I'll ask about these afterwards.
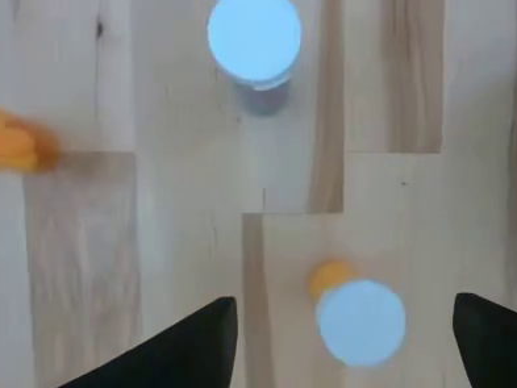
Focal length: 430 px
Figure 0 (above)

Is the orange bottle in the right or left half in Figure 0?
right
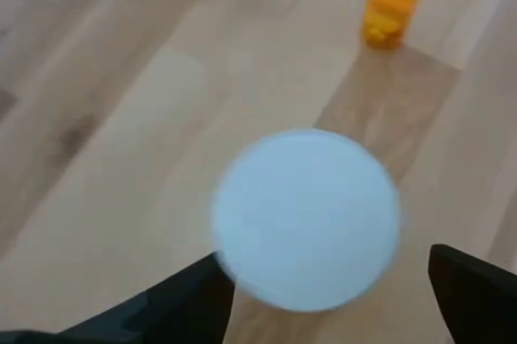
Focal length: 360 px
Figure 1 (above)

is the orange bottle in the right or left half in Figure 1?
right
